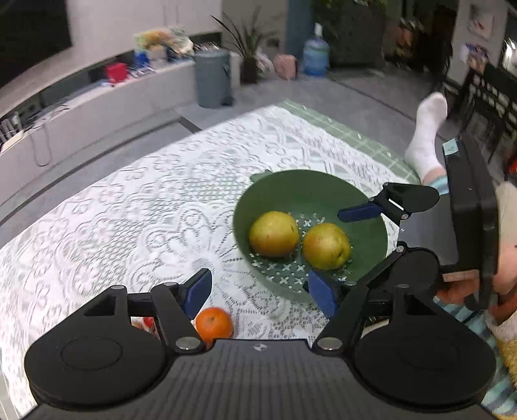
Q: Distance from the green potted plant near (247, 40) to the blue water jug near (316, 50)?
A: Around 76.1 cm
